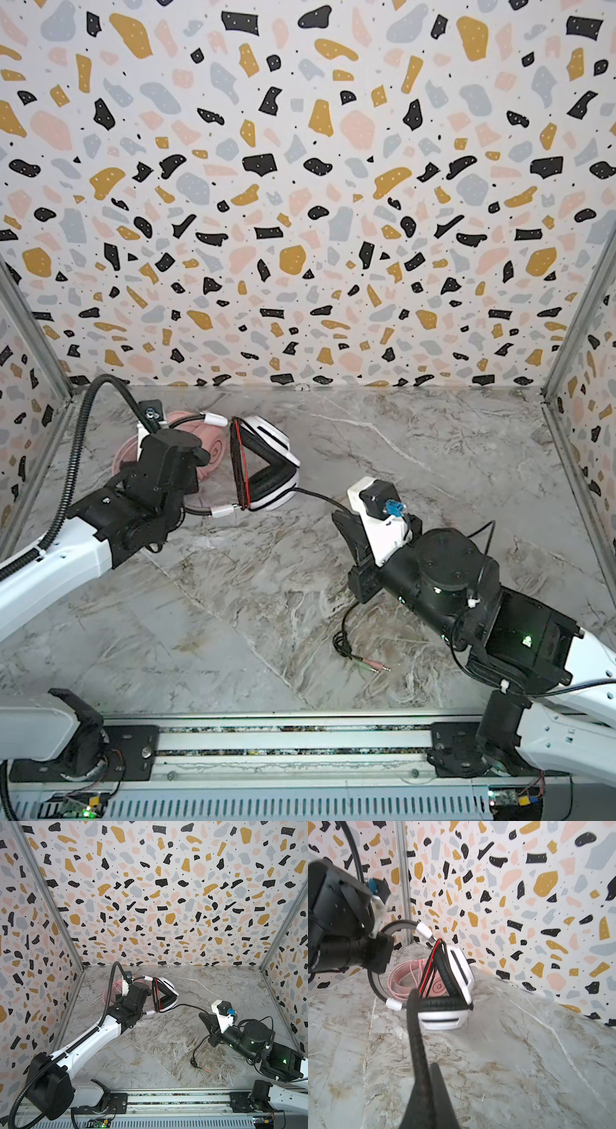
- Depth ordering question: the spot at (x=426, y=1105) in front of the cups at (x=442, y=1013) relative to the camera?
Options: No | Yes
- Yes
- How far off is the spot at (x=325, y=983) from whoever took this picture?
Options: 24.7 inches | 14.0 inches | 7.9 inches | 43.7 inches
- 24.7 inches
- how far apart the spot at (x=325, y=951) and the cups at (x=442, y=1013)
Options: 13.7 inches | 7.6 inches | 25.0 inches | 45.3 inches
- 7.6 inches
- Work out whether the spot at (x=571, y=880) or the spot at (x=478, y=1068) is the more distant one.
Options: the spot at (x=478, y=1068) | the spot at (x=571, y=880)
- the spot at (x=571, y=880)
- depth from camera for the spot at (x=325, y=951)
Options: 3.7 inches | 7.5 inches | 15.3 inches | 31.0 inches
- 7.5 inches
